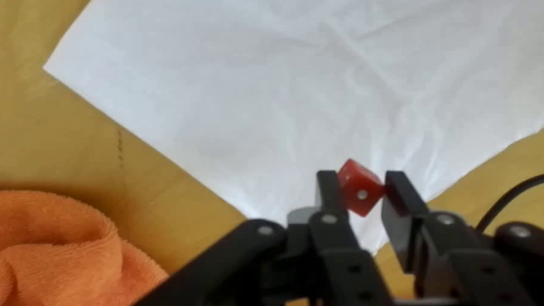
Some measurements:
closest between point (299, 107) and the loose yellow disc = not in the image
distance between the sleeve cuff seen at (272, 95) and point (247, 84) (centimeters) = no sleeve cuff visible
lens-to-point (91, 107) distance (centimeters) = 22
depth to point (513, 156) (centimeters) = 25
